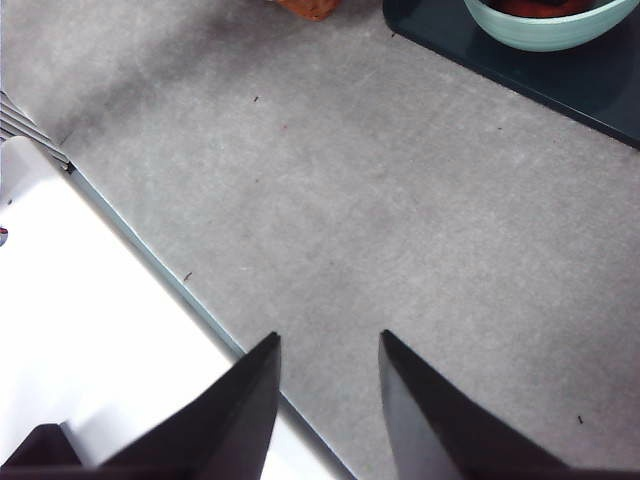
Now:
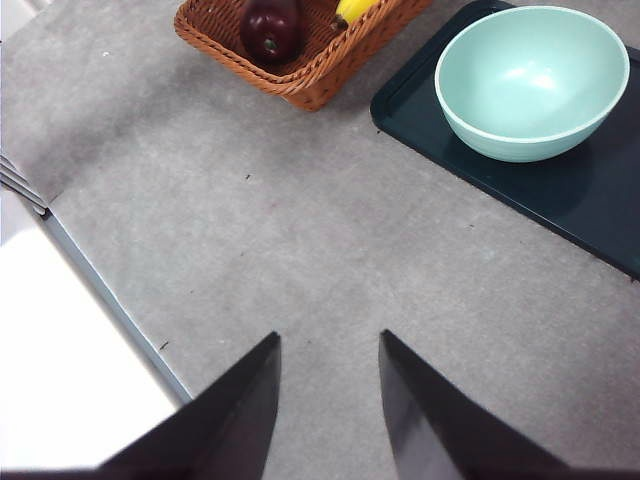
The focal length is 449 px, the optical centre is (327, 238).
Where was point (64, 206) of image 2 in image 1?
[75, 147]
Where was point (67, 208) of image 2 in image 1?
[78, 149]
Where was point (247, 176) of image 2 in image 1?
[255, 98]
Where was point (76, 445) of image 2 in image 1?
[113, 375]
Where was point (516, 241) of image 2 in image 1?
[549, 141]
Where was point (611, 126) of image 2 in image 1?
out of view
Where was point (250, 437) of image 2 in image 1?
on the gripper
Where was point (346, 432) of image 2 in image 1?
[374, 348]
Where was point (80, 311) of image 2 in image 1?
[103, 249]
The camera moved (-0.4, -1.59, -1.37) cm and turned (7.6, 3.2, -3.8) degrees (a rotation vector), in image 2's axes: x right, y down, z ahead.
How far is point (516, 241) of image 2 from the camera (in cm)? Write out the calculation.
Same point in image 1: (549, 141)
Lens distortion: small
Corrected for the turn = (549, 141) rotated by (-7.6, -3.2, 3.8) degrees = (519, 217)
Parallax in y = 217 - 241 = -24 px
Pixels from centre = 217 - 238 = -21 px
Depth = (focal length * move down - pixels from centre * move ahead) / parallax = (449 * (-1.59) - (-21) * (-1.37)) / (-24) = (-713.91 - 28.77) / (-24) = -742.68 / (-24) = 30.9 cm
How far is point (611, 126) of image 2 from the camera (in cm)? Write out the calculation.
Same point in image 1: out of view, so can't triangulate
Depth ≈ 33.3 cm
